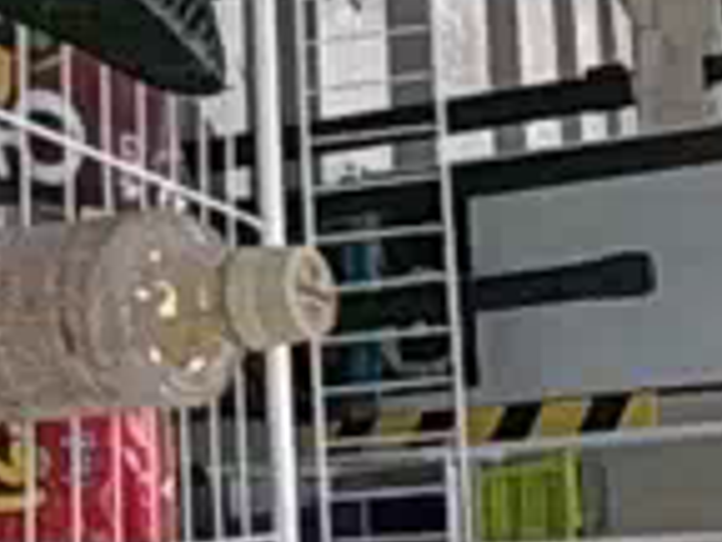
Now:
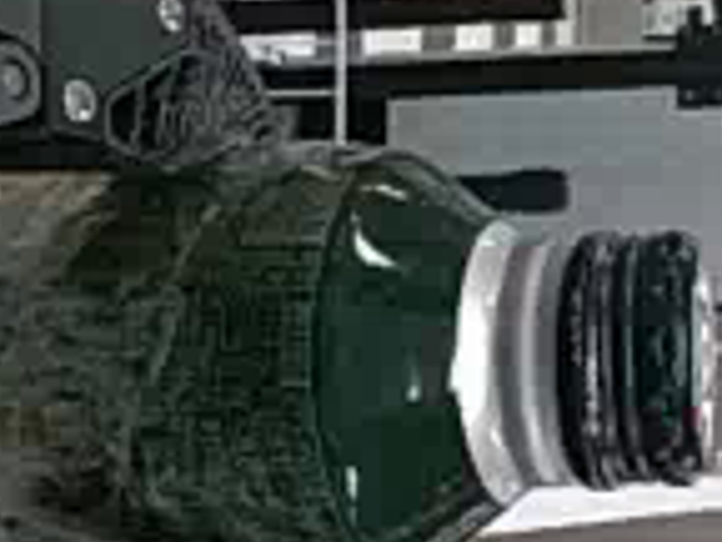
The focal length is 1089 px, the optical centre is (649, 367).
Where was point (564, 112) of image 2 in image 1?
[643, 194]
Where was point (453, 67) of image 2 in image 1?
[529, 162]
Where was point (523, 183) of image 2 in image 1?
[609, 269]
